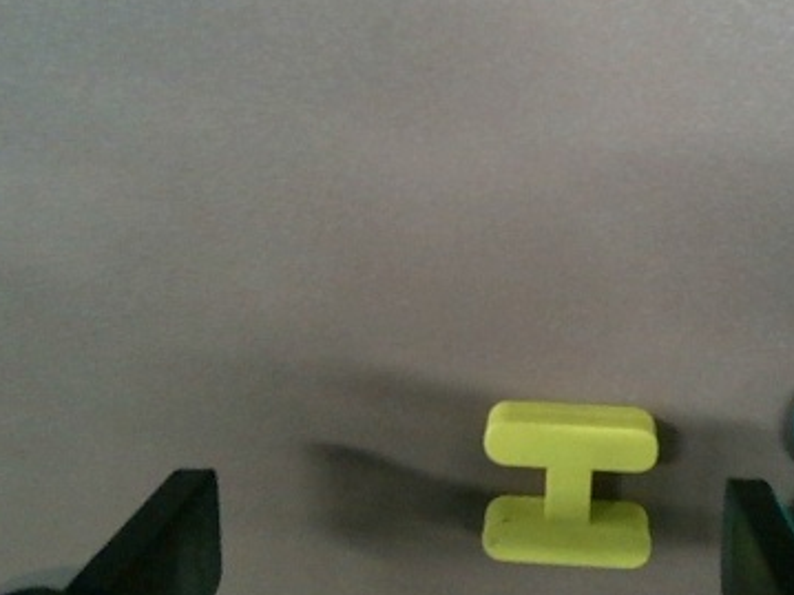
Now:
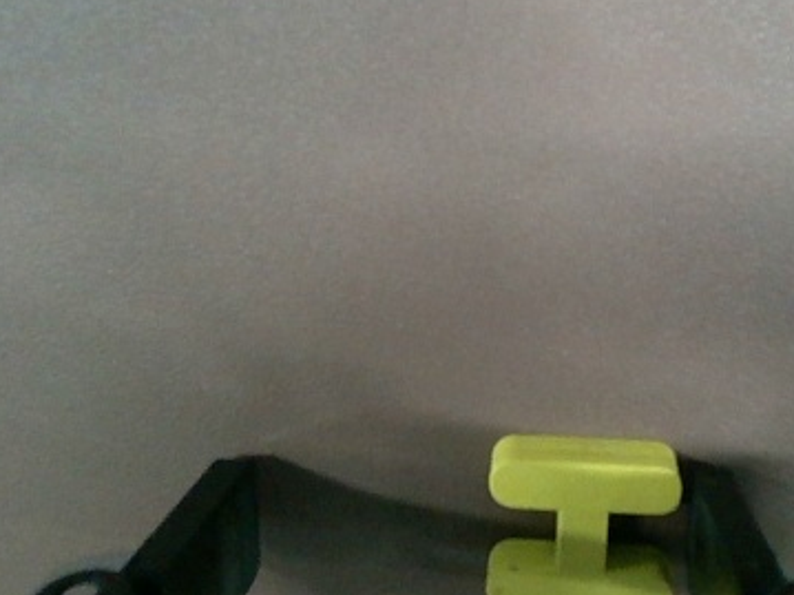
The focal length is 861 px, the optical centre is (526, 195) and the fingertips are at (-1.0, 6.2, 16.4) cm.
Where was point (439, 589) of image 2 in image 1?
[439, 538]
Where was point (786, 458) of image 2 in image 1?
[753, 423]
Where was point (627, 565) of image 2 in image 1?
[608, 516]
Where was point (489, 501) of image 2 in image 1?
[485, 458]
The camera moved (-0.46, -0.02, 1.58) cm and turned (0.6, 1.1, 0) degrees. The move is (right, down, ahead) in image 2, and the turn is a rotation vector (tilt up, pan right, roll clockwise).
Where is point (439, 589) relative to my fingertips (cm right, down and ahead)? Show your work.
Same point in image 1: (439, 538)
Lens distortion: small
Corrected for the turn = (439, 538) rotated by (-0.6, -1.1, 0) degrees = (422, 549)
Parallax in y = 549 − 589 = -40 px
Pixels from centre = 549 − 195 = 354 px
Depth = (focal length × move down − pixels from centre × move ahead) / parallax = (861 × (-0.02) − 354 × 1.58) / (-40) = (-17.22 − 559.32) / (-40) = -576.54 / (-40) = 14.4 cm
Right of the camera = (x − centre x) × depth / focal length = (439 − 526) × 14.4 / 861 = -1.5 cm
Down from the camera = (y − centre y) × depth / focal length = (589 − 195) × 14.4 / 861 = 6.6 cm
From the fingertips = (right, down, depth) − fingertips = (-1.5, 6.6, 14.4) − (-1.0, 6.2, 16.4) = (-0.5, 0.4, -2.0) cm
Between the fingers? yes
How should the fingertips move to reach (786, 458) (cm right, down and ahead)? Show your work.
Same point in image 1: (753, 423)
Lens distortion: small
Corrected for the turn = (753, 423) rotated by (-0.6, -1.1, 0) degrees = (736, 432)
Parallax in x = 736 − 786 = -50 px
Pixels from centre = 736 − 526 = 210 px
Depth = (focal length × move right − pixels from centre × move ahead) / parallax = (861 × (-0.46) − 210 × 1.58) / (-50) = (-396.06 − 331.8) / (-50) = -727.86 / (-50) = 14.6 cm
Right of the camera = (x − centre x) × depth / focal length = (786 − 526) × 14.6 / 861 = 4.4 cm
Down from the camera = (y − centre y) × depth / focal length = (458 − 195) × 14.6 / 861 = 4.5 cm
From the fingertips = (right, down, depth) − fingertips = (4.4, 4.5, 14.6) − (-1.0, 6.2, 16.4) = (5.4, -1.7, -1.8) cm
Between the fingers? no
